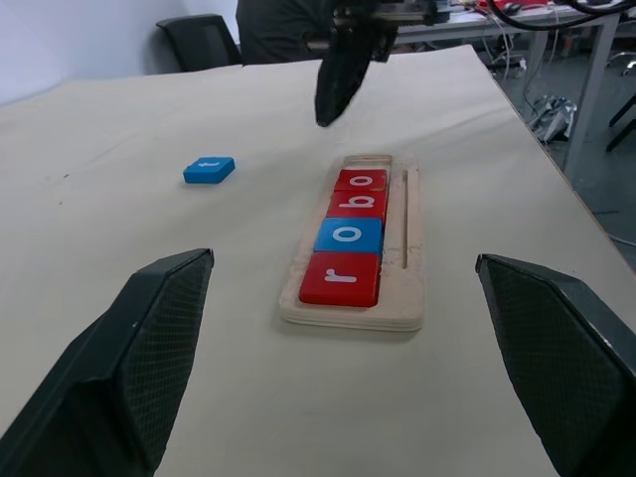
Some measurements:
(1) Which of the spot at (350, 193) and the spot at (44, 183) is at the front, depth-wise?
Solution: spot at (350, 193)
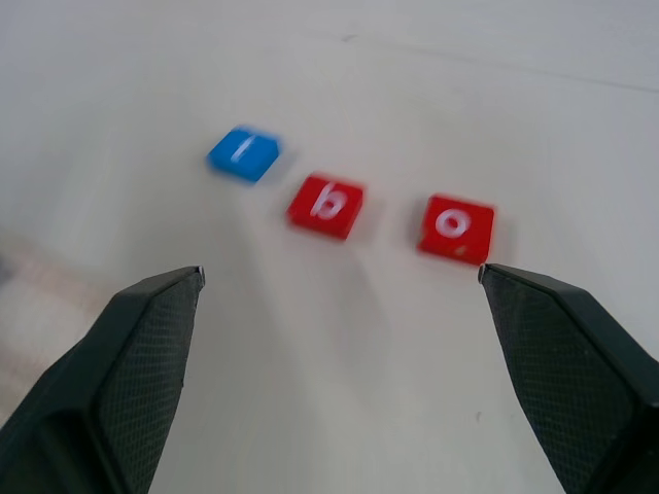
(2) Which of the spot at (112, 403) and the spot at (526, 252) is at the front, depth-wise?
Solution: spot at (112, 403)
